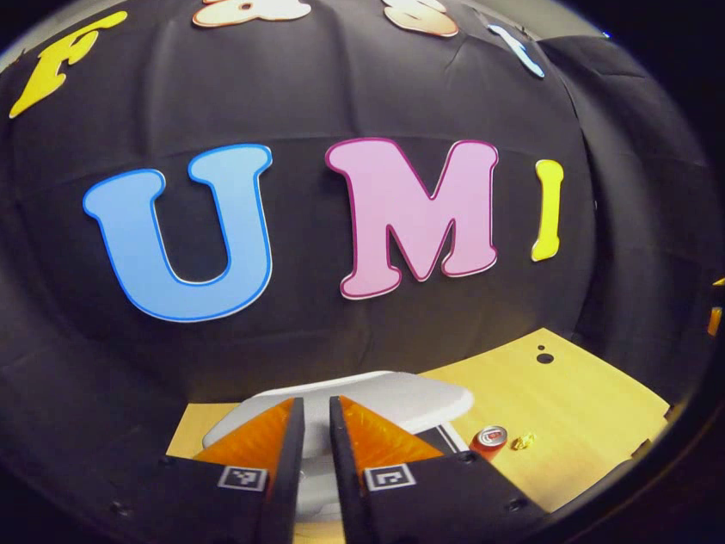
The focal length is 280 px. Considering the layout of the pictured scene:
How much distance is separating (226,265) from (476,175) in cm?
51.8

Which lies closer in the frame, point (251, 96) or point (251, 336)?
point (251, 96)

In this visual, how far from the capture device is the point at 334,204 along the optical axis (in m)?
0.435

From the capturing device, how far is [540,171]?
570 millimetres

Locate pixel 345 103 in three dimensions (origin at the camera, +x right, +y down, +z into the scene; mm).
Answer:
(-16, -324, 387)

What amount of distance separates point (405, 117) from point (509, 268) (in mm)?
464

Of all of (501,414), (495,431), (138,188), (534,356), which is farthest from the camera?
(534,356)

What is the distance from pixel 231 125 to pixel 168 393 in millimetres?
665

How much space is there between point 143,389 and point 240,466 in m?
0.645

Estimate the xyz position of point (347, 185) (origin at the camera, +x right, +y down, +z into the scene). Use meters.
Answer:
(-0.020, -0.160, 0.428)

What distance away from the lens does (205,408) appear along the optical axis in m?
0.549

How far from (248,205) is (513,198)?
57.2 cm

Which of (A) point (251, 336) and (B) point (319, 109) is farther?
(A) point (251, 336)

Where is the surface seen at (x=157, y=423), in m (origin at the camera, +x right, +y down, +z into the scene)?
(-0.515, 0.469, 0.470)

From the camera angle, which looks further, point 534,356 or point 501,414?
point 534,356

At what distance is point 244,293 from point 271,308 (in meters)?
0.058

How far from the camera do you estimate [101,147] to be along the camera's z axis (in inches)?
9.87

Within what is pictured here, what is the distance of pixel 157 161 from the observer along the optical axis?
306 mm

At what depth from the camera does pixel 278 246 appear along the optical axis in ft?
1.393

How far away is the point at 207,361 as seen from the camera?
0.464m

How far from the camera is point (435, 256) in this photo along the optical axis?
529mm

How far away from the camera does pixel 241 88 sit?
31.9 centimetres

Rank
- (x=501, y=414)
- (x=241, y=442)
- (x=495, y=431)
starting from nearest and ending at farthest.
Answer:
(x=241, y=442)
(x=495, y=431)
(x=501, y=414)
